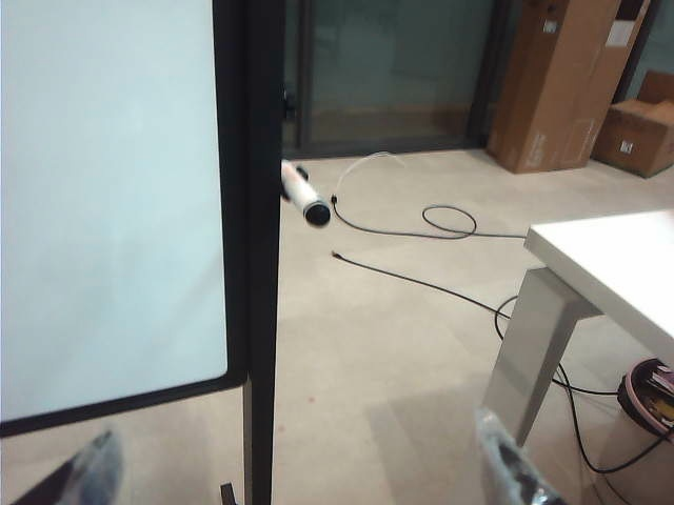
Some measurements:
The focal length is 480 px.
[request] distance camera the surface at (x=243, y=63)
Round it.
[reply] 26 cm.
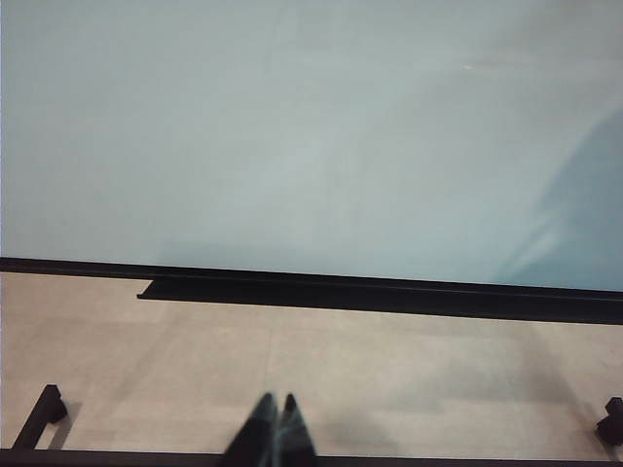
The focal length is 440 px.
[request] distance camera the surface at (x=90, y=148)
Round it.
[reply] 60 cm.
